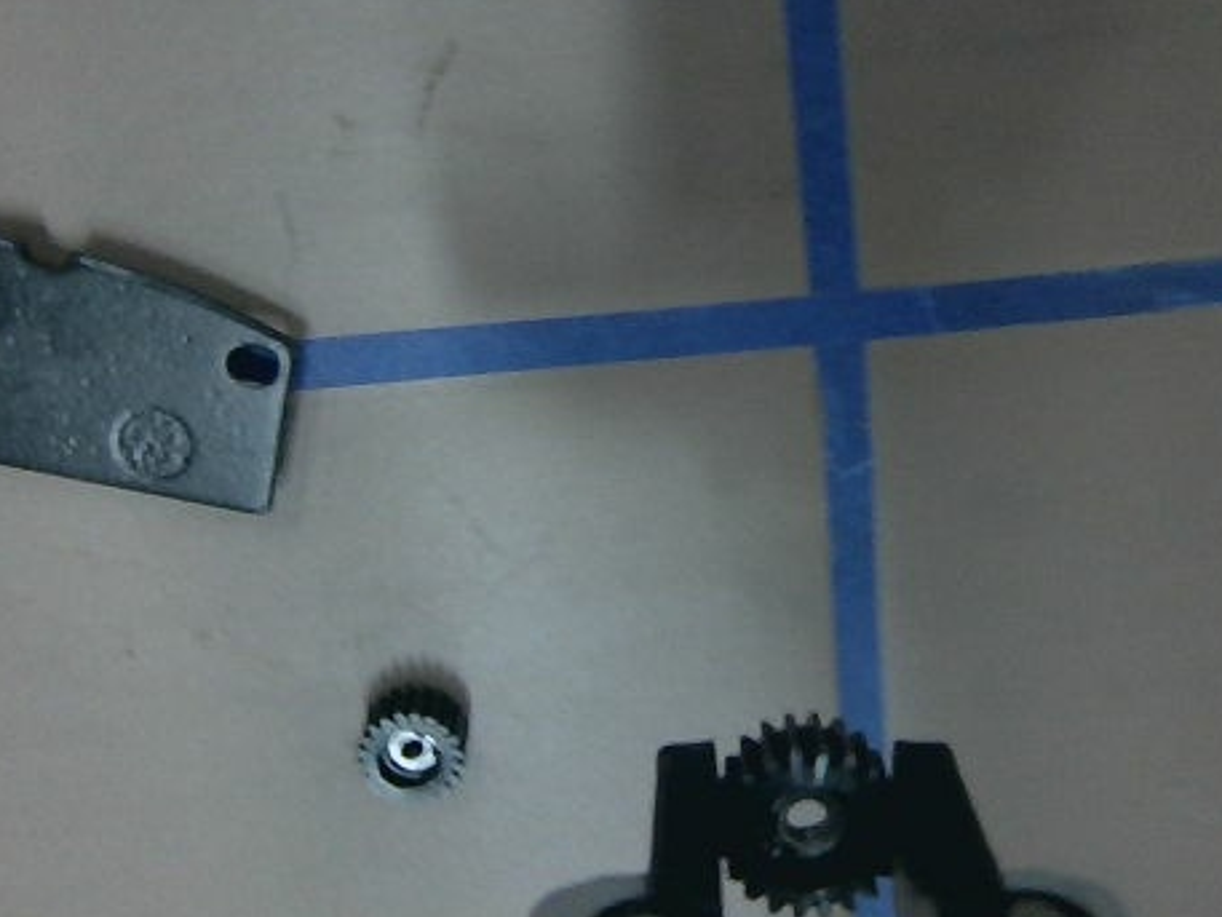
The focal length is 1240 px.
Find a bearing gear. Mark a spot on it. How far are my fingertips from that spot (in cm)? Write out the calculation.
Where the fingertips would meet: at (803, 819), depth ≈ 16.0 cm
Bearing gear: at (803, 784), depth ≈ 15.1 cm
Forward = object depth - fingertip depth = 15.1 - 16.0 = -0.9 cm
Right of the fingertips ≈ -0.1 cm
Down from the fingertips ≈ -0.8 cm
Total distance = sqrt(forward^2 + right^2 + down^2) = sqrt((-0.9)^2 + (-0.1)^2 + (-0.8)^2) = 1.2 cm
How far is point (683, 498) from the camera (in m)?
0.22
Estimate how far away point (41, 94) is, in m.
0.20
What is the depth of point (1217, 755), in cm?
24.3
